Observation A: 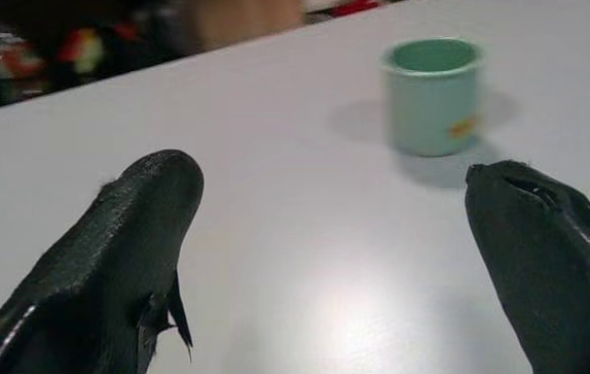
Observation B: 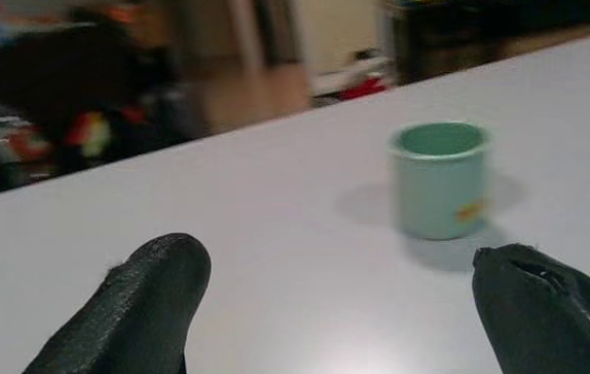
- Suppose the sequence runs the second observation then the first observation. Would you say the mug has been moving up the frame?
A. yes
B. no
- A
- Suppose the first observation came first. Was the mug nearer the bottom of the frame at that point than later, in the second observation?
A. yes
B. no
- B
